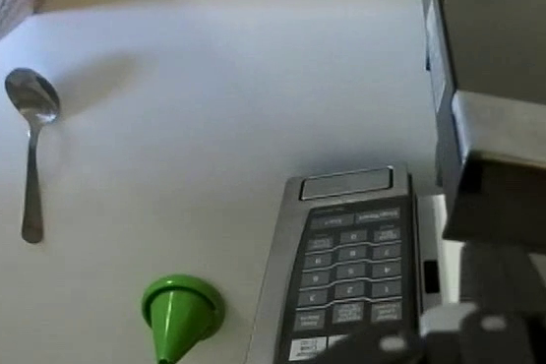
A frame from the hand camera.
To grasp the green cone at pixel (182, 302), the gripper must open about 2.4 in.
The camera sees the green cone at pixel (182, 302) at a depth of 23.6 in.
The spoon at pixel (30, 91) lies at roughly 20.1 in from the camera.
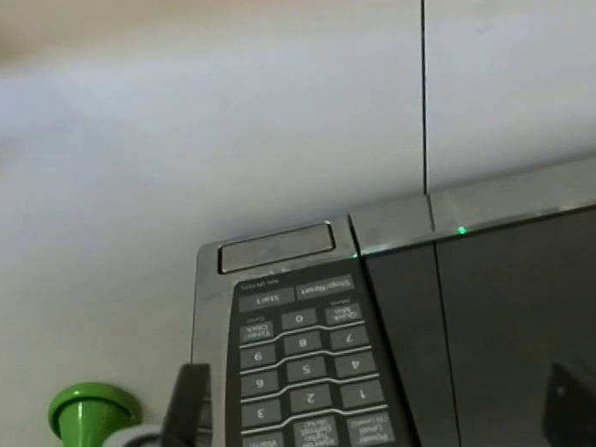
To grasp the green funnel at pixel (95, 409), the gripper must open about 2.3 in.
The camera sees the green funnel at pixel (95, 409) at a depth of 18.3 in.
